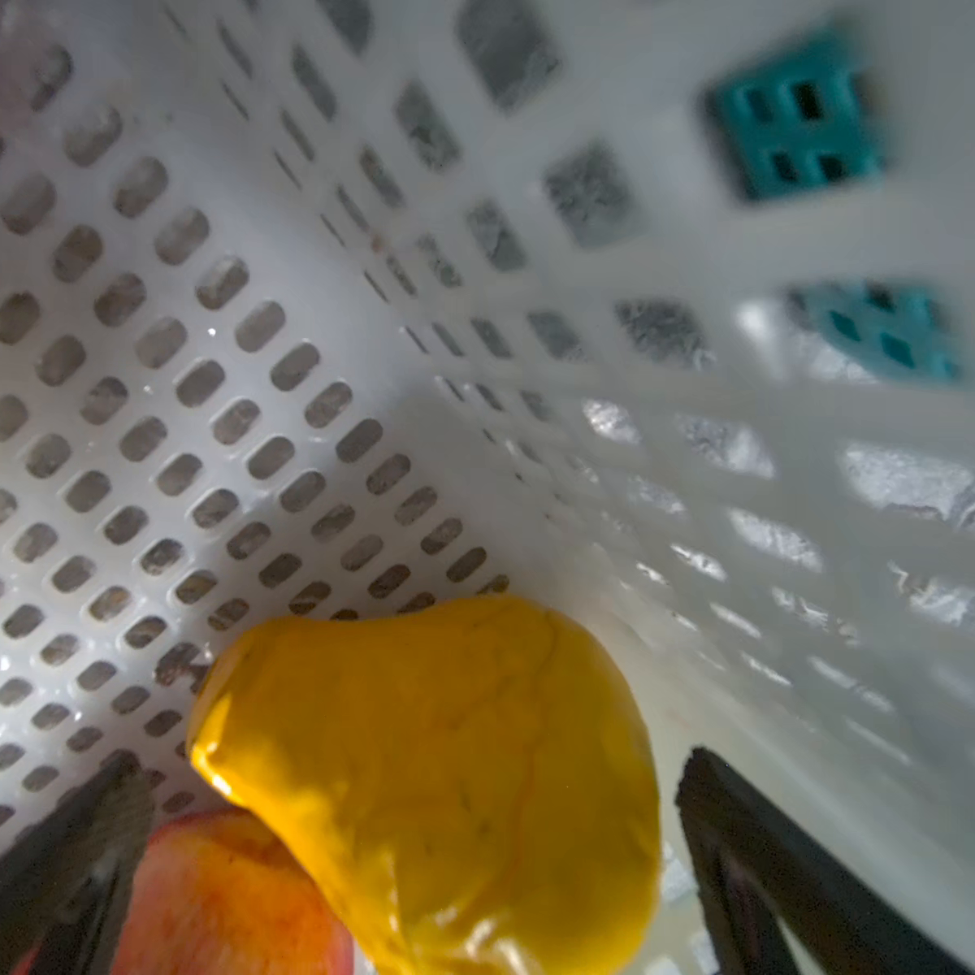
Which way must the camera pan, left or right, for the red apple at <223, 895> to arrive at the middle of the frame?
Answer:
left
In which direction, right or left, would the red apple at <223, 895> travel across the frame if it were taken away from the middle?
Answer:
left
